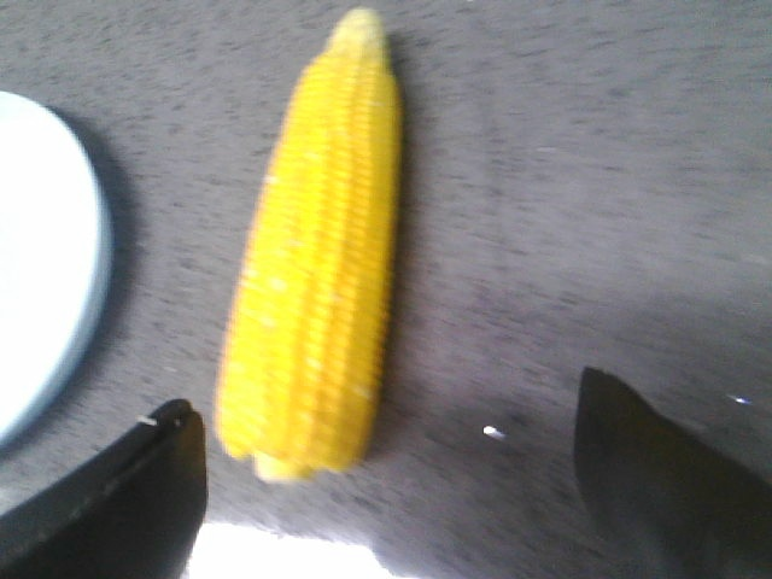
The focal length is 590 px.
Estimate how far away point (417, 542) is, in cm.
20.2
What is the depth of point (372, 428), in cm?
21.8
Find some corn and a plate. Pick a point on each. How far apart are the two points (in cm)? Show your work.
Corn: at (304, 340), depth ~ 18.7 cm
Plate: at (54, 223), depth ~ 27.3 cm
Offset in the image plane ~ 13.2 cm
Depth offset = 27.3 - 18.7 = 8.6 cm
Total distance = sqrt(offset in the image plane**2 + depth offset**2) = sqrt(13.2**2 + 8.6**2) = 15.8 cm
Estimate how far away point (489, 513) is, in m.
0.201
